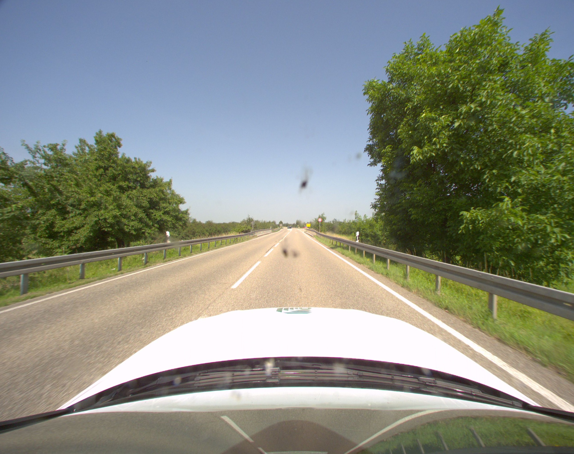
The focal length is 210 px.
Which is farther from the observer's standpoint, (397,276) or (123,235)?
(123,235)

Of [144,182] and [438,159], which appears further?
[144,182]

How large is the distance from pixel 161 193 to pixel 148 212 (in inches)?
77.7

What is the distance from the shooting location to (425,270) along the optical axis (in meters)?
5.24

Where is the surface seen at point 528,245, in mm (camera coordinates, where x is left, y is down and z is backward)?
(-6822, 556, -6167)

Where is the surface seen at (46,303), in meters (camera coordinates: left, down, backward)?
(4.94, 1.55, -4.35)

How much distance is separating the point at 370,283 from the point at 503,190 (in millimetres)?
5681

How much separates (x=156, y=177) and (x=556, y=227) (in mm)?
22195

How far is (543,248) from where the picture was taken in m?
6.64

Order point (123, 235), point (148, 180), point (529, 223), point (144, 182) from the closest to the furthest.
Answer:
point (529, 223)
point (123, 235)
point (144, 182)
point (148, 180)

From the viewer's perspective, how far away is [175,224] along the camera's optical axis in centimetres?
1509

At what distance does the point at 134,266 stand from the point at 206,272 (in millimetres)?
4418

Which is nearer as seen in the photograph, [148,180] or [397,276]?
[397,276]

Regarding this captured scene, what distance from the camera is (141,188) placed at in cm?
1466

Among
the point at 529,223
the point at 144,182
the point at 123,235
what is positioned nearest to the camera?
the point at 529,223

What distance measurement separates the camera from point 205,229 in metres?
67.7

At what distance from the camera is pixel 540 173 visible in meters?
6.80

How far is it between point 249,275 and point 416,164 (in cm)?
791

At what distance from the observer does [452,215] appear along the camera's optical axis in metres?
8.19

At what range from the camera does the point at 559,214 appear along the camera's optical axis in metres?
5.72

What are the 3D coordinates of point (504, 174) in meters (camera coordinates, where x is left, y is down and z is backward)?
(-6.48, -1.52, -6.52)

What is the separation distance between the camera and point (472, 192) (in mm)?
7792

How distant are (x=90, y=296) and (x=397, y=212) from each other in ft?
39.5
